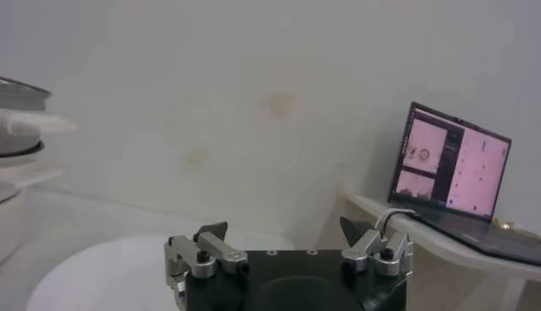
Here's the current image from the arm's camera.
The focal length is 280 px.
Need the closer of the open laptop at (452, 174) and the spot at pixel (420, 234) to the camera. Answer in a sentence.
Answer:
Comparing the open laptop at (452, 174) and the spot at pixel (420, 234), the smaller distance from the camera belongs to the spot at pixel (420, 234).
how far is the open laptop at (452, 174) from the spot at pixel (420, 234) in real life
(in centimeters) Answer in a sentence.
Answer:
Measured in 3D, the distance from the spot at pixel (420, 234) to the open laptop at (452, 174) is 35 centimeters.
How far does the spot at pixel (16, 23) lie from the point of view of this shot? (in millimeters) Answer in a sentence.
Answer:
The distance between the lens and the spot at pixel (16, 23) is 565 millimeters.
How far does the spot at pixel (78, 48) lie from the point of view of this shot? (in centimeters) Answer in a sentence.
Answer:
In this image, the depth of the spot at pixel (78, 48) is roughly 59 centimeters.
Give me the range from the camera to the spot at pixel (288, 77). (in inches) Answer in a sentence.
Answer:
From where the picture was taken, the spot at pixel (288, 77) is about 27 inches away.
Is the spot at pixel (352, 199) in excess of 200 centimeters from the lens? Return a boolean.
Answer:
false
